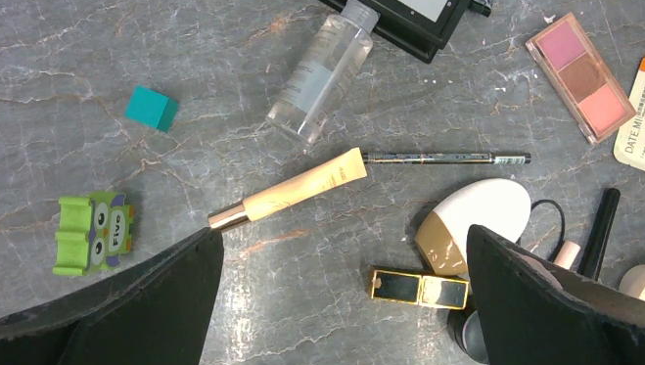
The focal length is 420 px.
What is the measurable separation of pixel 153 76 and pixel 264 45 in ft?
0.29

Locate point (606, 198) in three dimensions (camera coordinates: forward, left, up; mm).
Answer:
(343, -242, -13)

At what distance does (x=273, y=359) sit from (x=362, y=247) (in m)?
0.11

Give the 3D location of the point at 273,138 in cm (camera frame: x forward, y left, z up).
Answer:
(34.0, 3.8, 3.5)

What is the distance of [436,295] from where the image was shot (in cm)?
31.8

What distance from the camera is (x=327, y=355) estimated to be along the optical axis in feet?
1.10

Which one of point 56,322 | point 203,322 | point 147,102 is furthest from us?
point 147,102

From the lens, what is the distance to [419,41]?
1.064ft

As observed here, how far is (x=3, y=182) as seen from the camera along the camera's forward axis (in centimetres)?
33.1

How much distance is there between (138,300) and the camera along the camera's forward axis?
90mm

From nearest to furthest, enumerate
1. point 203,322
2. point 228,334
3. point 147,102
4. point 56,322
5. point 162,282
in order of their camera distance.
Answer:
point 56,322 → point 162,282 → point 203,322 → point 147,102 → point 228,334

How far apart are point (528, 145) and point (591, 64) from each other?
0.09 metres

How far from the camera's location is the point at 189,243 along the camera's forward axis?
12.5 centimetres

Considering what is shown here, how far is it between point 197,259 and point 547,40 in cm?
34.5

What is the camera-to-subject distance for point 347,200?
0.34 metres

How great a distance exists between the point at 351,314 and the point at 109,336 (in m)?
0.28

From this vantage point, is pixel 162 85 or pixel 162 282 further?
pixel 162 85

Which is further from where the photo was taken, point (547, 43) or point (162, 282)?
point (547, 43)

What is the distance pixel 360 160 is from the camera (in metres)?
0.33

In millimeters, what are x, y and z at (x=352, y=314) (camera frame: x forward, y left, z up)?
(338, -25, -106)

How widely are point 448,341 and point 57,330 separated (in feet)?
1.07

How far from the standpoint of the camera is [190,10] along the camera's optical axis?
0.34m

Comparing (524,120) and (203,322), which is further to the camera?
(524,120)
